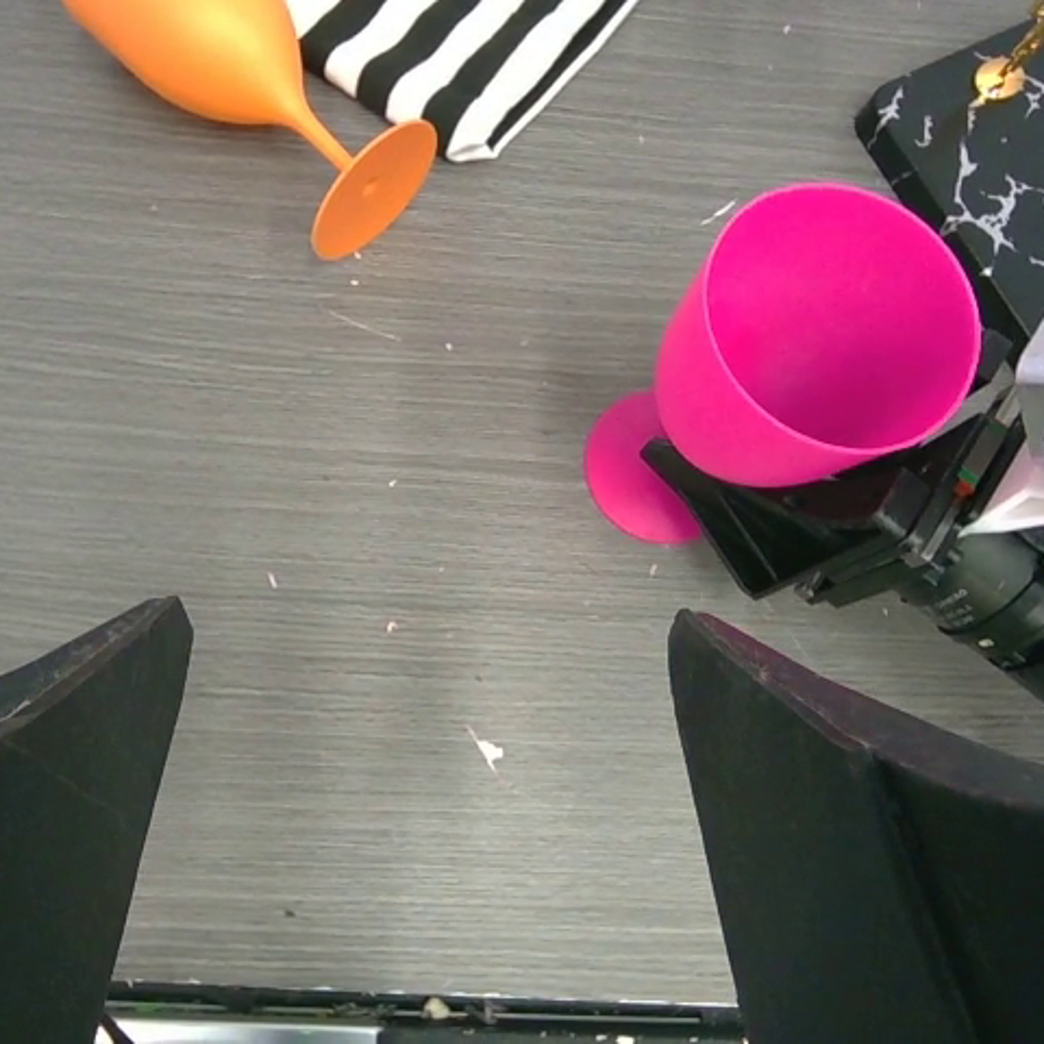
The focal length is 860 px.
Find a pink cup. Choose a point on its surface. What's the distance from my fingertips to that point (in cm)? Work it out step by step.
Where the fingertips would meet: at (426, 622), depth ≈ 14.9 cm
Pink cup: at (823, 336), depth ≈ 29.4 cm
Forward = object depth - fingertip depth = 29.4 - 14.9 = 14.5 cm
Right of the fingertips ≈ 13.5 cm
Down from the fingertips ≈ -8.2 cm
Total distance = √(forward² + right² + down²) = √(14.5² + 13.5² + (-8.2)²) = 21.4 cm
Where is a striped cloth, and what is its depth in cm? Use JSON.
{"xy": [470, 66], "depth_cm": 42.5}
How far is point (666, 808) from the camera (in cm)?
37.1
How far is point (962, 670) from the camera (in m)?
0.393
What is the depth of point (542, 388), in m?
0.408
